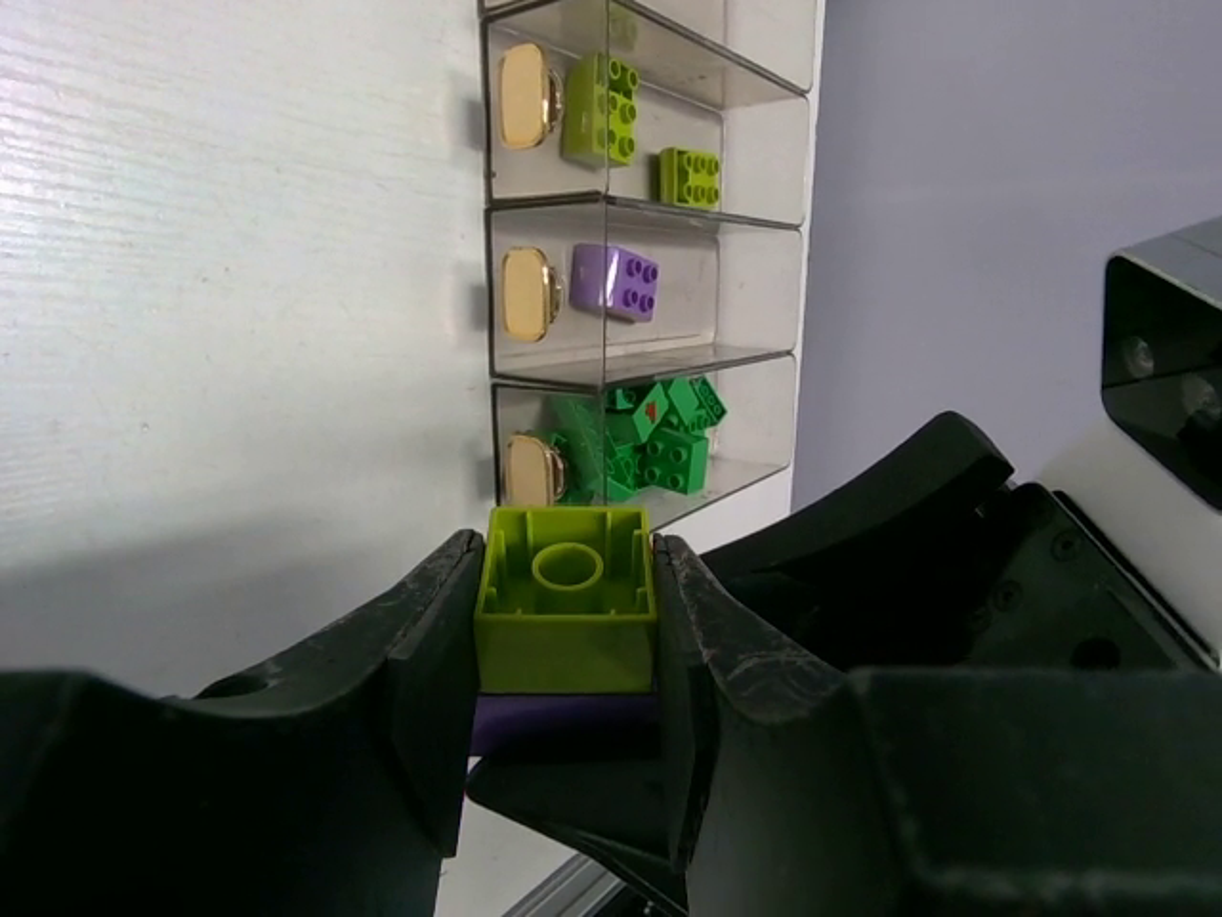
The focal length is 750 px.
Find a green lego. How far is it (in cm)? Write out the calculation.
Pixel: (566, 606)
Edges: (565, 507), (565, 692)
Apparent size = 692 - 507 = 185 px
Real size: about 3.6 cm
Distance = focal length * real size / apparent size = 750 * 3.6 / 185 = 14.6 cm
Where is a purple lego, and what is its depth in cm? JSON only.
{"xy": [600, 291], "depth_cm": 31.4}
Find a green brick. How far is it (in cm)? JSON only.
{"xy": [600, 85], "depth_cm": 32.7}
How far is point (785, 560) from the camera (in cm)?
16.8
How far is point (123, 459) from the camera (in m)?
0.234
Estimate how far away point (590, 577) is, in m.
0.147
